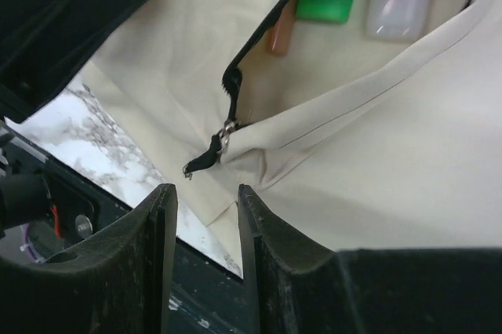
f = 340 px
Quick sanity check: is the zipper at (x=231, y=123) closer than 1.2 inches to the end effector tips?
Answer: no
